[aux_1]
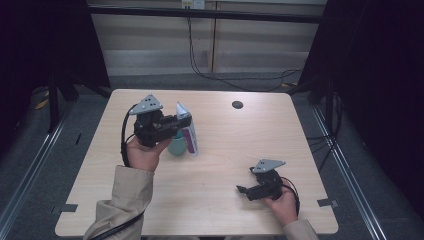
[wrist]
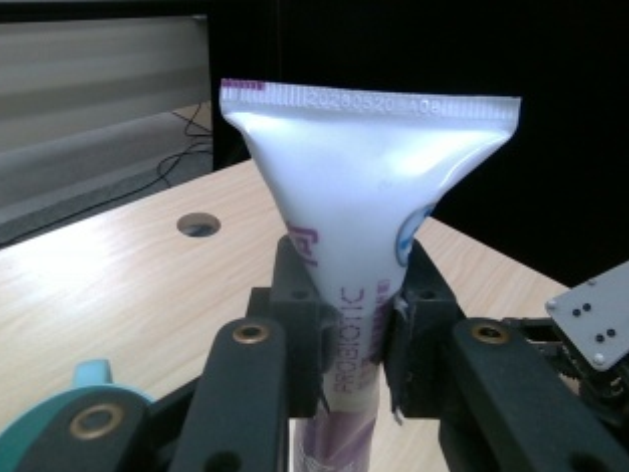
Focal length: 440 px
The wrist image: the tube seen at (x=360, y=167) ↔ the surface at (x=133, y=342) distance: 14 inches
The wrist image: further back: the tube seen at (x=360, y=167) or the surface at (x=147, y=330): the surface at (x=147, y=330)
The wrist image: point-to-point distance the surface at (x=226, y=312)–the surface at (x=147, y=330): 3 inches
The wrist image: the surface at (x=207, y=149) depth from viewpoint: 82 inches
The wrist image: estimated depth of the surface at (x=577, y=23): 33 inches
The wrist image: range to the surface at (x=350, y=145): 3 inches
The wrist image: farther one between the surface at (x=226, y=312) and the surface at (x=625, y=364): the surface at (x=226, y=312)
